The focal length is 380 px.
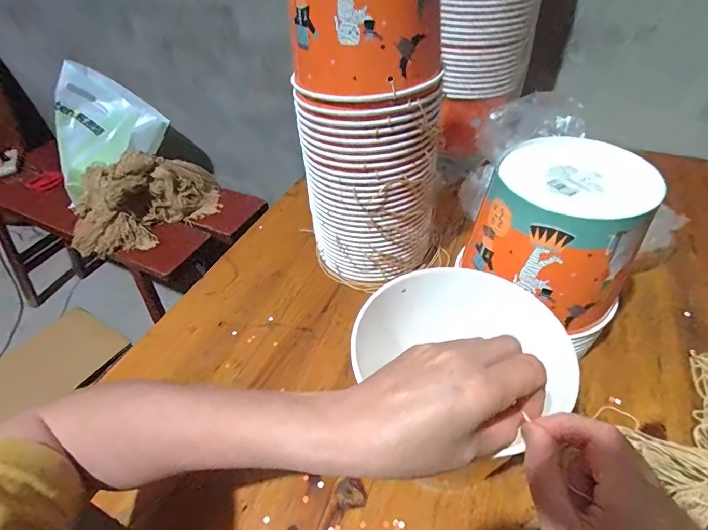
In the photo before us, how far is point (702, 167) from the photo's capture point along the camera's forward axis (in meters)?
0.662

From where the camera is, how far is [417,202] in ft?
1.503

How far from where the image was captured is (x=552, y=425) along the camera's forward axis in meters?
0.222

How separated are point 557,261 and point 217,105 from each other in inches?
50.97

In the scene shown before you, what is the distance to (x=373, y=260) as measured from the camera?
495mm

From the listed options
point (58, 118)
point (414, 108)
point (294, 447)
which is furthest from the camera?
point (58, 118)

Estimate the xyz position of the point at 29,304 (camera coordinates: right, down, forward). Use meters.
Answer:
(-1.313, 0.162, 1.497)

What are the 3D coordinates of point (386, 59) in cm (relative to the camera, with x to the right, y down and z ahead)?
(2.7, -17.7, 33.2)

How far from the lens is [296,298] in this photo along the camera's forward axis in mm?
520

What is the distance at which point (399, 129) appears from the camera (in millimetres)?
374

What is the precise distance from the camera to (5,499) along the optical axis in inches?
7.73

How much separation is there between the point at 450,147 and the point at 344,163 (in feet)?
1.111

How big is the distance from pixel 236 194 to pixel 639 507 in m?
1.042

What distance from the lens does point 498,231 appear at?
0.344m

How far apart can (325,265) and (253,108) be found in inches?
42.10

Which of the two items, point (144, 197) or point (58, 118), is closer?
point (144, 197)

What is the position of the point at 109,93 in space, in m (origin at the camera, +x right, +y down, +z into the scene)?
(-0.664, -0.465, 1.026)

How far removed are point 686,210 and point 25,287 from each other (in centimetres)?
202.5

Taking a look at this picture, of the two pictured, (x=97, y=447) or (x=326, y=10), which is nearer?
(x=97, y=447)

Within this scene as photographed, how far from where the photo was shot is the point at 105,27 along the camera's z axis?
90.8 centimetres

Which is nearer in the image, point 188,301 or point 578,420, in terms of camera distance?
point 578,420

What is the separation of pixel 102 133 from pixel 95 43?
23.8cm

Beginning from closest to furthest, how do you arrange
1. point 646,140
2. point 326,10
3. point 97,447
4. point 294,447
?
point 294,447
point 97,447
point 326,10
point 646,140
